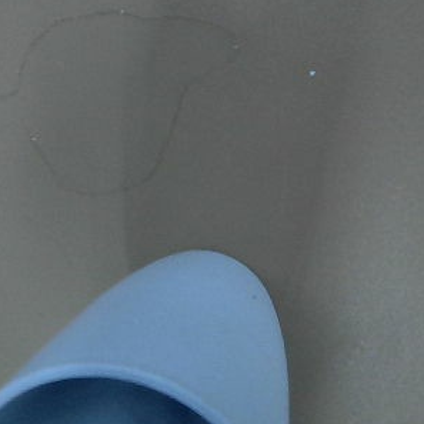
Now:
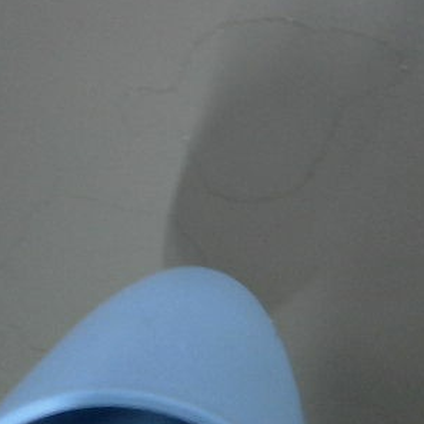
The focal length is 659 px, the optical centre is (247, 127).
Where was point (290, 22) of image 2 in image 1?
[122, 13]
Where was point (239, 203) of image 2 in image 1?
[98, 196]
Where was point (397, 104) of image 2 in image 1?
[235, 83]
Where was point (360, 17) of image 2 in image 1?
[189, 2]
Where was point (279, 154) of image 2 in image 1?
[129, 144]
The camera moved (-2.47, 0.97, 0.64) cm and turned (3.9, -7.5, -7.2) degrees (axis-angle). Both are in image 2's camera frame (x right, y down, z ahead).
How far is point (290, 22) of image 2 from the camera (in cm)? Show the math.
Match in image 1: (122, 13)
Lens distortion: small
Without the rotation = (122, 13) rotated by (-3.9, 7.5, 7.2) degrees = (222, 51)
Disparity in x = 222 - 290 = -68 px
Pixels from centre = 222 - 247 = -25 px
Depth = (focal length * move right - pixels from centre * move ahead) / disparity = (659 * (-2.47) - (-25) * 0.64) / (-68) = (-1627.73 - (-16)) / (-68) = -1611.73 / (-68) = 23.7 cm
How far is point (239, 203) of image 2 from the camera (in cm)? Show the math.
Match in image 1: (98, 196)
Lens distortion: small
Without the rotation = (98, 196) rotated by (-3.9, 7.5, 7.2) degrees = (175, 226)
Disparity in x = 175 - 239 = -64 px
Pixels from centre = 175 - 247 = -72 px
Depth = (focal length * move right - pixels from centre * move ahead) / disparity = (659 * (-2.47) - (-72) * 0.64) / (-64) = (-1627.73 - (-46.08)) / (-64) = -1581.65 / (-64) = 24.7 cm
